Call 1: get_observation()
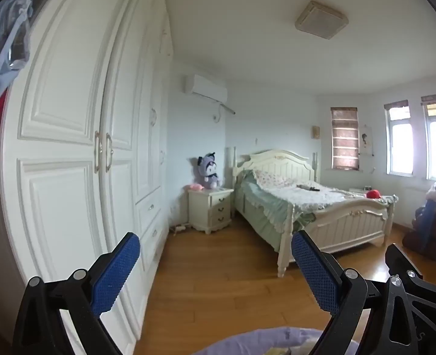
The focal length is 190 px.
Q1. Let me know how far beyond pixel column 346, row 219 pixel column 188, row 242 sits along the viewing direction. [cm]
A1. Around 69cm deeper.

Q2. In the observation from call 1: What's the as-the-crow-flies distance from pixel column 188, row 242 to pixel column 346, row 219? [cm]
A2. Looks like 188cm.

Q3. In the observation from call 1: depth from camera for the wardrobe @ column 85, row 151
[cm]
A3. That's 49cm.

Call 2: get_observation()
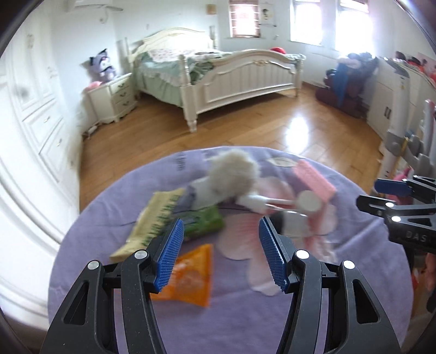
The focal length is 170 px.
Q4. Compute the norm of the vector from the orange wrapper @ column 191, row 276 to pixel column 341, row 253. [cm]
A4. Around 18cm.

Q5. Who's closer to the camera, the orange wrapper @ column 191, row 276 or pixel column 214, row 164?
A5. It looks like the orange wrapper @ column 191, row 276 is nearer.

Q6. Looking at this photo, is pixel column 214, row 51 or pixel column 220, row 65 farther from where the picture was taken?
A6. pixel column 214, row 51

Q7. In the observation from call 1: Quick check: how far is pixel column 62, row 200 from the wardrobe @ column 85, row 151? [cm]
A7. My estimate is 19cm.

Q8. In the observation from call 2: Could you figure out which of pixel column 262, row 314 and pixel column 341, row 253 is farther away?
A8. Pixel column 341, row 253 is deeper.

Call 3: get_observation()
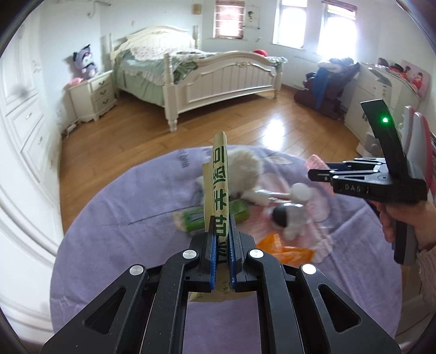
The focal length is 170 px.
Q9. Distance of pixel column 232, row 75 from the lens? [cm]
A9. Somewhere near 153cm.

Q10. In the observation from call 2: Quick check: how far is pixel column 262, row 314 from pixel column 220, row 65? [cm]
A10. It comes to 158cm.

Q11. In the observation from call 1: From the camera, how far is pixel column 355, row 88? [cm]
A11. Approximately 279cm.

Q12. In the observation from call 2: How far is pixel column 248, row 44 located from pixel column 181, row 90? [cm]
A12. I get 290cm.

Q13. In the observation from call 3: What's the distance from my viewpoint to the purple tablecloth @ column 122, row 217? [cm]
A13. About 20cm from the camera.

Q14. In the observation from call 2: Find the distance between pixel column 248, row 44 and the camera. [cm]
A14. Roughly 272cm from the viewpoint.

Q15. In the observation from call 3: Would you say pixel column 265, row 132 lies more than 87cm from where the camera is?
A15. Yep

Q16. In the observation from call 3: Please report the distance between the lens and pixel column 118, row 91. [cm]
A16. Estimated at 216cm.

